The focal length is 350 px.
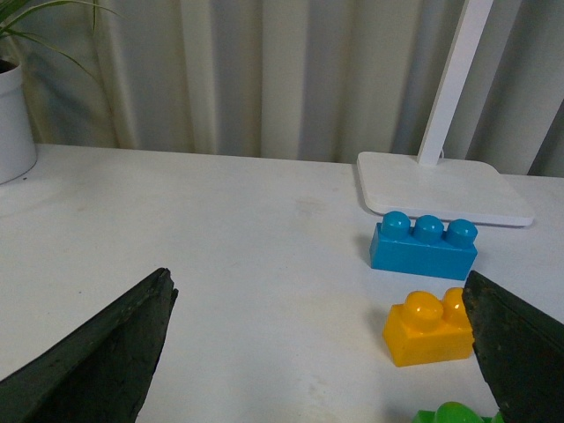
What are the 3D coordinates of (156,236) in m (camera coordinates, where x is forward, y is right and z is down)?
(0.400, -0.143, 0.023)

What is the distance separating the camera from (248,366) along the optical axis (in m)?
0.270

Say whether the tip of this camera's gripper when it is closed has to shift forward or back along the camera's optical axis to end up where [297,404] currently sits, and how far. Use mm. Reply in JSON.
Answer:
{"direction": "forward", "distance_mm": 145}

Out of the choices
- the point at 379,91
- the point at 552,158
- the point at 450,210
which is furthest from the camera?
the point at 552,158

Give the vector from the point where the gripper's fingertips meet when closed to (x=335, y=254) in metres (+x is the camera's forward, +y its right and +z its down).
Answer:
(0.288, 0.049, 0.023)

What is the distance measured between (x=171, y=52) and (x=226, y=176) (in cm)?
23.8

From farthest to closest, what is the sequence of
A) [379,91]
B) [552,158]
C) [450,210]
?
[552,158], [379,91], [450,210]

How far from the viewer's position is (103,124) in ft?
2.154

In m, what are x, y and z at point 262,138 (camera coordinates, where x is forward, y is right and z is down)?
(0.644, -0.036, -0.142)

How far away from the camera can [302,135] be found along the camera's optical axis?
0.619 metres

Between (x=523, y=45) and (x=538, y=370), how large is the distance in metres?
0.637

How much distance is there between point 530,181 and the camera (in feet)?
1.894

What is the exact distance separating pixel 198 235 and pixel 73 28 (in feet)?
1.411

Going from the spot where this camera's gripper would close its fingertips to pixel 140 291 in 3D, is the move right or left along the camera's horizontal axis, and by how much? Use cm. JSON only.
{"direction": "left", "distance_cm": 4.5}

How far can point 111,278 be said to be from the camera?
342 millimetres

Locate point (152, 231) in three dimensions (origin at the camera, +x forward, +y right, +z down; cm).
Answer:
(40.7, -14.9, 1.7)

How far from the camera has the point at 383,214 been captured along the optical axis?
0.460m

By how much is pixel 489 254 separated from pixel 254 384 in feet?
1.012

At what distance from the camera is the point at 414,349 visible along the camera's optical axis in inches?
10.37

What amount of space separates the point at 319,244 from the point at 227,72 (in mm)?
342

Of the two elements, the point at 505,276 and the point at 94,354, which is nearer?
the point at 94,354

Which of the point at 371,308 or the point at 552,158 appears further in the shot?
the point at 552,158

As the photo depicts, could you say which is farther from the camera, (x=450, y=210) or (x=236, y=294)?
(x=450, y=210)

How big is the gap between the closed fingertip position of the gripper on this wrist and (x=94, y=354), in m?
0.059

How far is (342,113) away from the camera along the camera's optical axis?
0.622 metres

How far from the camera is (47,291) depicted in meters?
0.323

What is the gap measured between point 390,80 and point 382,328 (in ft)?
1.354
